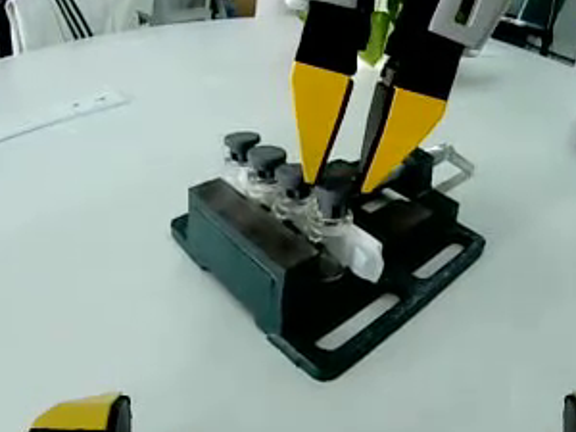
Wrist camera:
> quick q: the surface at (325, 223) under 400 mm from the cam? True or false?
True.
> quick q: the table located at (2, 281) under 300 mm from the cam? True or false?
True.
> quick q: the surface at (127, 388) under 100 mm from the cam? True or false?
False.
